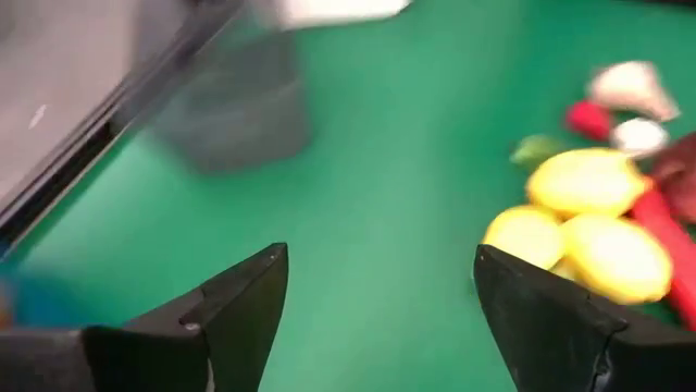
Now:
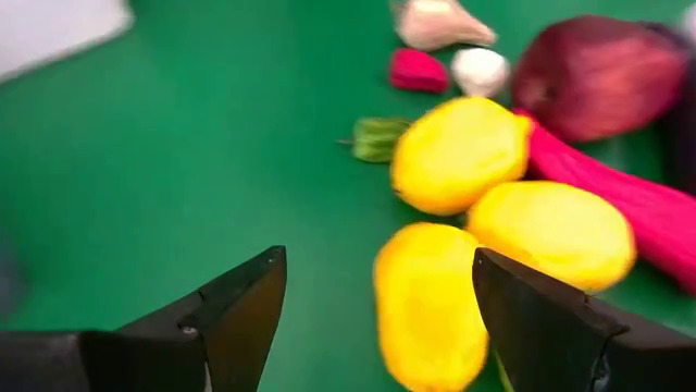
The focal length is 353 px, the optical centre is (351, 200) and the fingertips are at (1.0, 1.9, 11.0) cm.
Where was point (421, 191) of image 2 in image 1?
[539, 197]
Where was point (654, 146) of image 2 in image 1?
out of view
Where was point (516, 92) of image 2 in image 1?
[658, 163]
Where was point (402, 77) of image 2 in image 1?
[571, 121]
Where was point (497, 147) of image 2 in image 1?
[608, 190]
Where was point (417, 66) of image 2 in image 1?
[588, 118]
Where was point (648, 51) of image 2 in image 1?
out of view
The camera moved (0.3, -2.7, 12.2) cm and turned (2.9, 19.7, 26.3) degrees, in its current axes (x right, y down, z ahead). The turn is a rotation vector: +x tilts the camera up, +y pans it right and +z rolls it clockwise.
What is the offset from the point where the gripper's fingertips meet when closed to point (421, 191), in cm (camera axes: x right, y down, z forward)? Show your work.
In image 1: (539, 197)
Lens distortion: small, but the parallax is too slight for a reliable depth
Depth ≈ 17.3 cm
Right of the camera = (x − centre x) × depth ÷ focal length = (421 − 351) × 17.3 ÷ 353 = 3.4 cm
Down from the camera = (y − centre y) × depth ÷ focal length = (191 − 200) × 17.3 ÷ 353 = -0.4 cm
From the fingertips = (right, down, depth) − fingertips = (3.4, -0.4, 17.3) − (1.0, 1.9, 11.0) = (2.4, -2.3, 6.3) cm
Is that point where the fingertips would close? no
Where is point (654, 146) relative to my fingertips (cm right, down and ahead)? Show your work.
In image 1: out of view, so can't triangulate
Depth ≈ 20.9 cm
Right of the camera ≈ 18.2 cm
Down from the camera ≈ -3.2 cm
From the fingertips = (right, down, depth) − fingertips = (18.2, -3.2, 20.9) − (1.0, 1.9, 11.0) = (17.2, -5.1, 9.9) cm
Is that point where the fingertips would close? no
